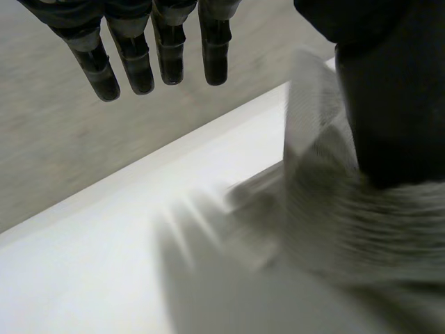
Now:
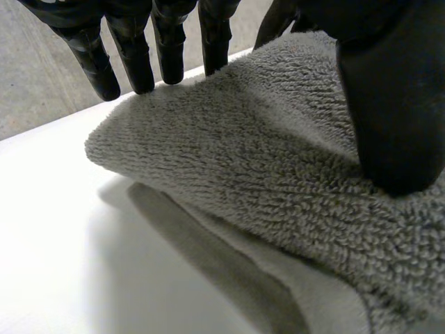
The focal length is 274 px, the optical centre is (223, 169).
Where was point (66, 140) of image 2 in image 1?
[192, 160]
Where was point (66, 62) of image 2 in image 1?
[185, 84]
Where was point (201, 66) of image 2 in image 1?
[311, 69]
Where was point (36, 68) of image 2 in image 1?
[161, 93]
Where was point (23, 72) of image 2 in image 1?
[152, 98]
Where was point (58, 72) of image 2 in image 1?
[178, 94]
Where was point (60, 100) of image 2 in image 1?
[180, 120]
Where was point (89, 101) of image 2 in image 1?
[204, 119]
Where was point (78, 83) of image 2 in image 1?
[195, 103]
